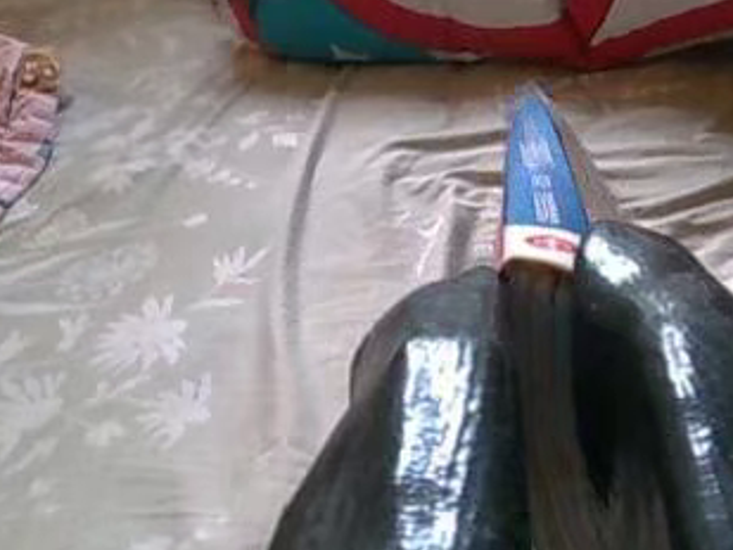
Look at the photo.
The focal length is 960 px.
[INFO] pixel (x=131, y=119) range from camera: 1.07 m
[INFO] pixel (x=259, y=465) z-depth: 0.60 m
[INFO] foreground pick, pixel (x=338, y=36) vs pixel (x=43, y=366): pixel (x=43, y=366)
[INFO] pixel (x=459, y=242) z-depth: 0.74 m
[INFO] pixel (x=333, y=43) depth: 1.03 m
[INFO] camera-to-pixel (x=3, y=394) distance: 0.73 m
[INFO] point-to-point distance pixel (x=43, y=366)–pixel (x=333, y=43): 0.47 m
